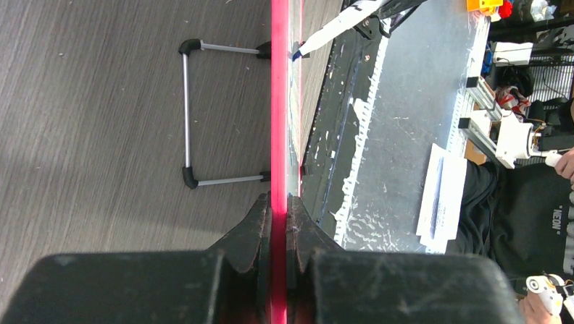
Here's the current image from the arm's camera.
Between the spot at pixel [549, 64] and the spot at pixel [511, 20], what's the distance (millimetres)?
about 867 millimetres
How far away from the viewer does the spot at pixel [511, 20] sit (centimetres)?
about 271 centimetres
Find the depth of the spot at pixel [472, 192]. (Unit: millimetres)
about 1020 millimetres
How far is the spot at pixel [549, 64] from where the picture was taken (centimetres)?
about 316 centimetres
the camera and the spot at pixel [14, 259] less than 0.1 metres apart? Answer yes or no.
no
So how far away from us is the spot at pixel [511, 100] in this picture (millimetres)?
about 3092 millimetres
